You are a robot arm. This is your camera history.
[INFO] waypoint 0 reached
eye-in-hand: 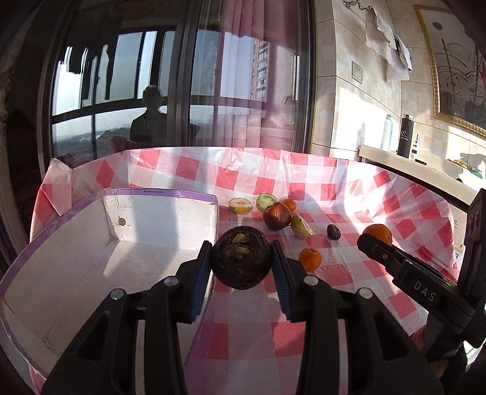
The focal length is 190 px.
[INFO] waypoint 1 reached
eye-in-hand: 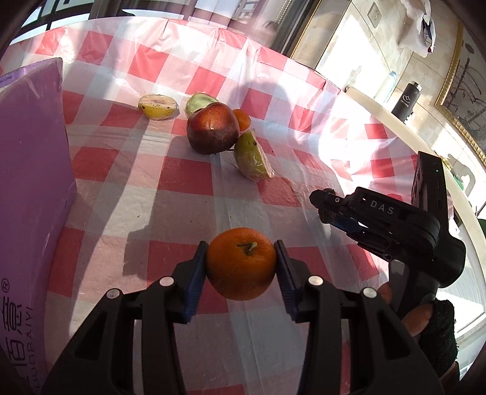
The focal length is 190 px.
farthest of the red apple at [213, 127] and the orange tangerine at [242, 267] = red apple
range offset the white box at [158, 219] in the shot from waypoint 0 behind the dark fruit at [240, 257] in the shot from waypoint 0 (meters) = 0.223
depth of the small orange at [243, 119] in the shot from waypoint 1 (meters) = 0.300
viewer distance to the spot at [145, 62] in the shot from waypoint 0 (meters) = 0.447
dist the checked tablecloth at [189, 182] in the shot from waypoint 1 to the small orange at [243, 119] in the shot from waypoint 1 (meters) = 0.174
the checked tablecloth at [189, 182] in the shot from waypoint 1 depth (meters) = 0.187
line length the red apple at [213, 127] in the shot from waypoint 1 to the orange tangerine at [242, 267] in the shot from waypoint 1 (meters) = 0.152
